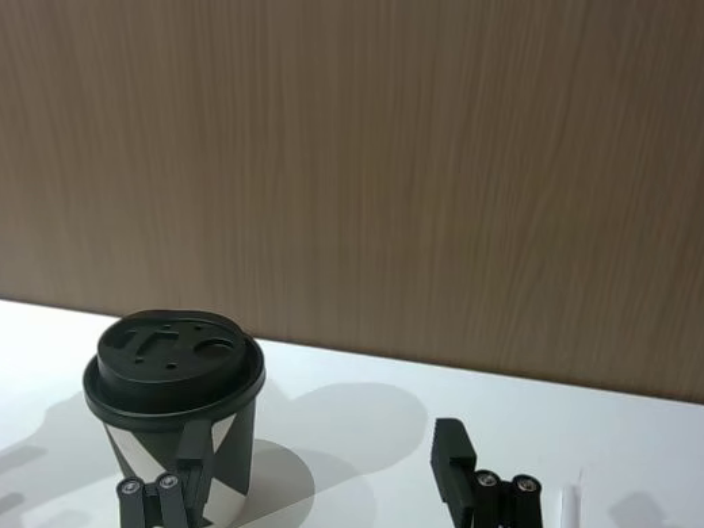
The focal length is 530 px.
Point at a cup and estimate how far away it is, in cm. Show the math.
Pixel: (165, 371)
Endpoints: (90, 408), (252, 431)
Apparent size = √((252 - 90)² + (431 - 408)²) = 164 px
Actual size ≈ 7.9 cm
Distance from the camera = focal length · actual size / apparent size = 530 · 7.9 / 164 = 25.5 cm
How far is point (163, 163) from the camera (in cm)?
43.0
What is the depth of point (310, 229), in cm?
41.8
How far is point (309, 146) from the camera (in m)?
0.387
